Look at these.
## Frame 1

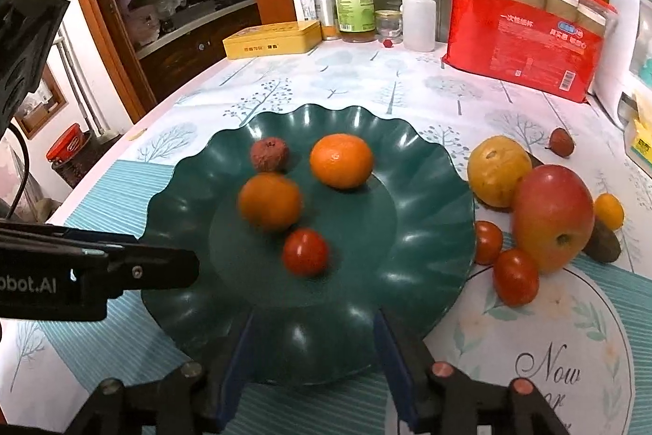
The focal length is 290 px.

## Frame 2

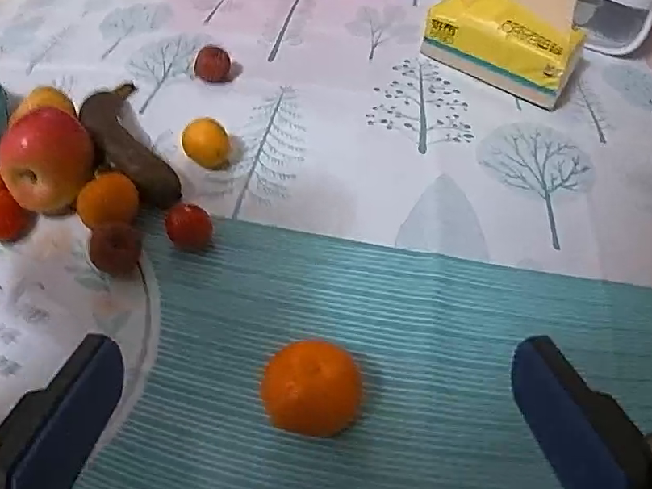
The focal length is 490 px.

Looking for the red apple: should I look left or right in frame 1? right
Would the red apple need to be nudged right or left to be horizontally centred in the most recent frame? right
